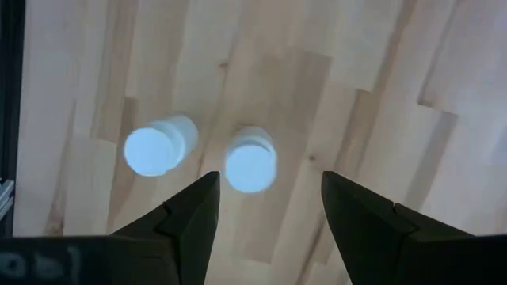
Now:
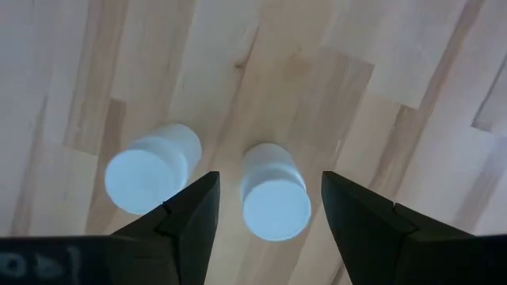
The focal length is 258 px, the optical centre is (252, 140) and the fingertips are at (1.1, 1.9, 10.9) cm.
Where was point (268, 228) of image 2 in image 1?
[244, 183]
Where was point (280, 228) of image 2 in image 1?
[254, 182]
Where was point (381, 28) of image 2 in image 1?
[335, 28]
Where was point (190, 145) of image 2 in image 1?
[189, 132]
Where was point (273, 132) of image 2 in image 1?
[255, 117]
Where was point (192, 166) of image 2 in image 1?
[191, 150]
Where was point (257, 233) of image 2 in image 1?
[238, 187]
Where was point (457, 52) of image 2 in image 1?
[399, 43]
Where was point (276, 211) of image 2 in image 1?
[250, 170]
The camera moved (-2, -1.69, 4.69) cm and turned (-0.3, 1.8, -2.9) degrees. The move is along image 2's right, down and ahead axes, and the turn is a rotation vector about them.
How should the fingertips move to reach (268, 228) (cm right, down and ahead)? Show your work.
Same point in image 1: (244, 183)
Lens distortion: small
Corrected for the turn = (244, 183) rotated by (0.3, -1.8, 2.9) degrees = (234, 181)
Disparity in y = 181 - 228 = -47 px
Pixels from centre = 181 - 140 = 41 px
Depth = (focal length * move down - pixels from centre * move ahead) / disparity = (258 * (-1.69) - 41 * 4.69) / (-47) = (-436.02 - 192.29) / (-47) = -628.31 / (-47) = 13.4 cm
Right of the camera = (x - centre x) * depth / focal length = (268 - 252) * 13.4 / 258 = 0.8 cm
Down from the camera = (y - centre y) * depth / focal length = (228 - 140) * 13.4 / 258 = 4.6 cm
Offset = (right, down, depth) - fingertips = (0.8, 4.6, 13.4) - (1.1, 1.9, 10.9) = (-0.3, 2.7, 2.5) cm
Would closing now pinch that exact spot? no
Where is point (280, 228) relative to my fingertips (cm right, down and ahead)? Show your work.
Same point in image 1: (254, 182)
Lens distortion: small
Corrected for the turn = (254, 182) rotated by (0.3, -1.8, 2.9) degrees = (244, 180)
Disparity in y = 180 - 228 = -48 px
Pixels from centre = 180 - 140 = 40 px
Depth = (focal length * move down - pixels from centre * move ahead) / disparity = (258 * (-1.69) - 40 * 4.69) / (-48) = (-436.02 - 187.6) / (-48) = -623.62 / (-48) = 13.0 cm
Right of the camera = (x - centre x) * depth / focal length = (280 - 252) * 13.0 / 258 = 1.4 cm
Down from the camera = (y - centre y) * depth / focal length = (228 - 140) * 13.0 / 258 = 4.4 cm
Offset = (right, down, depth) - fingertips = (1.4, 4.4, 13.0) - (1.1, 1.9, 10.9) = (0.3, 2.5, 2.1) cm
Would closing now pinch that exact spot? no
